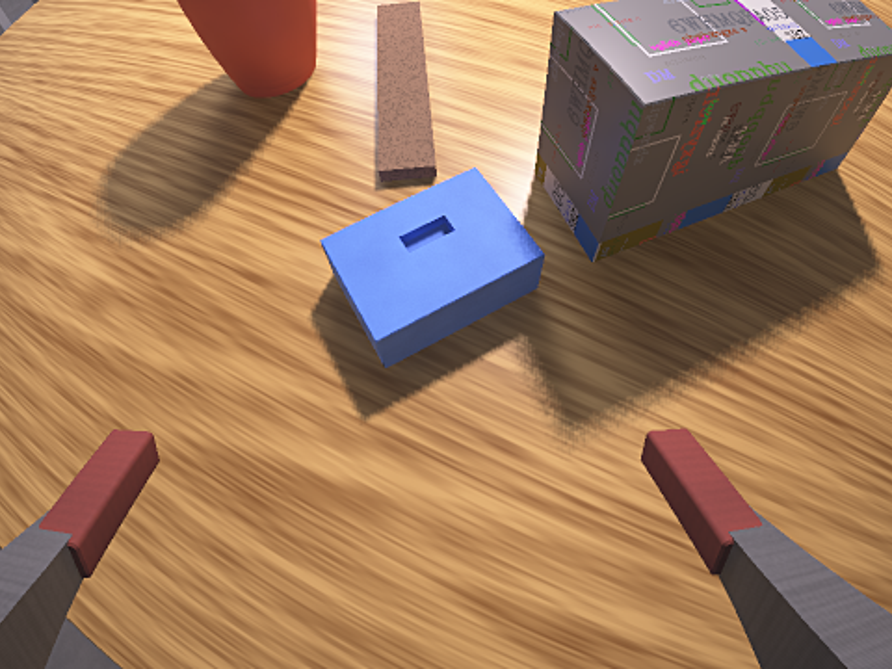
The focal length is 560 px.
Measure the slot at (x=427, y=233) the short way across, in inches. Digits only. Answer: 0.4
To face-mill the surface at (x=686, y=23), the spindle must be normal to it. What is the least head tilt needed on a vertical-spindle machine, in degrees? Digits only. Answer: 0
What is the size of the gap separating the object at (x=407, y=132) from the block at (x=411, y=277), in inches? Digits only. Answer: 1.2
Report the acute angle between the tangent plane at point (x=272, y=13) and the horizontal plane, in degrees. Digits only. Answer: 83
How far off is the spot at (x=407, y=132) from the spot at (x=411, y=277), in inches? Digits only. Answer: 4.7
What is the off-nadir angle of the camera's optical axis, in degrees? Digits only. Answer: 24
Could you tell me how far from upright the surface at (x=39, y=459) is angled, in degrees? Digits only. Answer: 90
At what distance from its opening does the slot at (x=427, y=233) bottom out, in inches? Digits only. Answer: 0.3
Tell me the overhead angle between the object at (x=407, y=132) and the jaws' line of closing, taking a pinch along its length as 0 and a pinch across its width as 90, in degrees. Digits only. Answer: 88
